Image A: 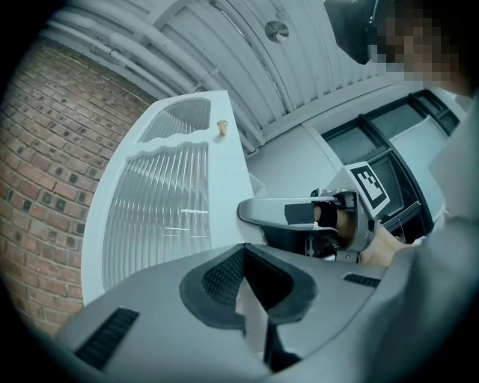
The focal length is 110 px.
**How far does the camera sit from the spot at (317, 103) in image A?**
121 centimetres

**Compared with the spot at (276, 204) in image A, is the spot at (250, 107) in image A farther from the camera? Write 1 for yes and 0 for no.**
1

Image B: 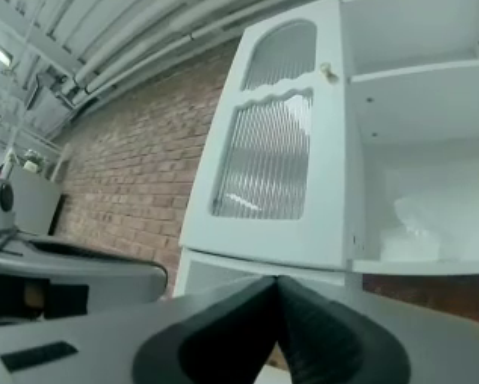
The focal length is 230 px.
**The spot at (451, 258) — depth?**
34 centimetres

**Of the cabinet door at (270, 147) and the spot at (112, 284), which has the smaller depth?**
the spot at (112, 284)

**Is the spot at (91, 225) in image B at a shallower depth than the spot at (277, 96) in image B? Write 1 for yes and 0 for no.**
0

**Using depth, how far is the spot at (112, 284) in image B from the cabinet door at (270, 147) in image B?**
32 centimetres

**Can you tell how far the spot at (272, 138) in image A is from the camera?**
156 centimetres

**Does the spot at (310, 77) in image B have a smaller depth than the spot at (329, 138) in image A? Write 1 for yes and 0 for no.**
1

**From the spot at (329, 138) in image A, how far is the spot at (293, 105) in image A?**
81 centimetres

